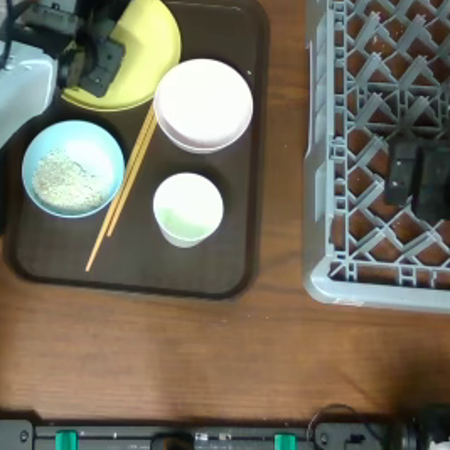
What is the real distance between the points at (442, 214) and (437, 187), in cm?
2.7
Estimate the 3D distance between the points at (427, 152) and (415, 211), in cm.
5.6
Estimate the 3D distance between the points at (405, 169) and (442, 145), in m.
0.038
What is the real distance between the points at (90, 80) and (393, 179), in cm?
35.2
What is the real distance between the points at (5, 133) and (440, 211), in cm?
38.4
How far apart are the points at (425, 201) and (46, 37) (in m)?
0.367
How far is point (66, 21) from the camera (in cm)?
74.5
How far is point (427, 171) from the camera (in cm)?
66.2
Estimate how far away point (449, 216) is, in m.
0.677
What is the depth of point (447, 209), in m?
0.675
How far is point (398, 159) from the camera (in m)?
0.681
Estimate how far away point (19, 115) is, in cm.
64.2
